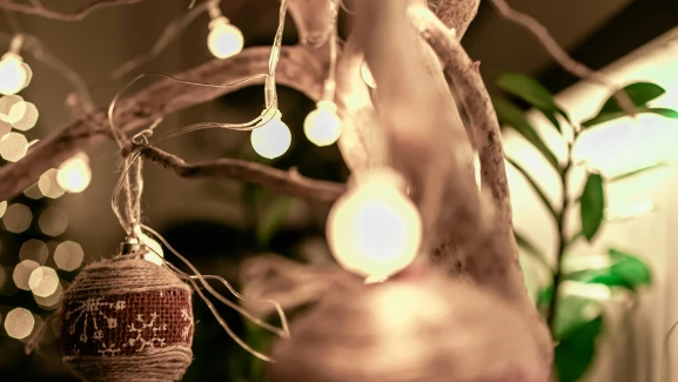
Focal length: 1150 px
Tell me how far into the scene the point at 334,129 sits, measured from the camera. Its depth is about 0.514 meters.
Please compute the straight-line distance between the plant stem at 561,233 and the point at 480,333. Estimated: 0.415 meters.
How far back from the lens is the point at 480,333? It's 0.329 meters away.
